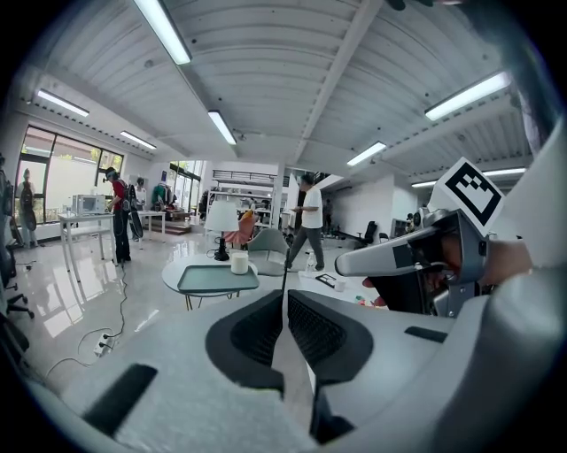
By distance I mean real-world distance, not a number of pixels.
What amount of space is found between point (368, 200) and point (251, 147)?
4.462 meters

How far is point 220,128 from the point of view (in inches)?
81.37

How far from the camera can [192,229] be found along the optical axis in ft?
13.202

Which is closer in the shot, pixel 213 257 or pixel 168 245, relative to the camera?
pixel 213 257

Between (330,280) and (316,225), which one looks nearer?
(330,280)

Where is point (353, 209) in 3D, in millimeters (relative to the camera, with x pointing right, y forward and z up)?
(2871, 5149, 670)

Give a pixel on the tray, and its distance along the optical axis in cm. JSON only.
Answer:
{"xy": [213, 279], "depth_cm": 53.5}

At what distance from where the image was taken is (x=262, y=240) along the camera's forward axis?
5.037 ft

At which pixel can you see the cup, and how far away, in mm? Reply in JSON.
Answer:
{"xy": [240, 263], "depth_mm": 613}

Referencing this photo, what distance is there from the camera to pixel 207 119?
7.038 feet

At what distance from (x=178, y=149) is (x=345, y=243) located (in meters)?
6.340

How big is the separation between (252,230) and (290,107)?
96.13 inches

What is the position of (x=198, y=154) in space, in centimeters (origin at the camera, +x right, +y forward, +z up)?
(-286.0, 378.3, 241.3)

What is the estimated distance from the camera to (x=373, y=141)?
2.339m

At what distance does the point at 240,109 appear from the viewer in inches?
76.37

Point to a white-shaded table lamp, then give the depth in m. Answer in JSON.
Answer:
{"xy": [220, 222], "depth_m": 0.706}

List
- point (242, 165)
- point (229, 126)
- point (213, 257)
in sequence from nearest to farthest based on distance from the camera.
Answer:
point (213, 257) < point (229, 126) < point (242, 165)

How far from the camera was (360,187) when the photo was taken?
4.856 m

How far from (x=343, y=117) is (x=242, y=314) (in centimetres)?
290.0

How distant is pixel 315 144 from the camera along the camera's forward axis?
3027 millimetres
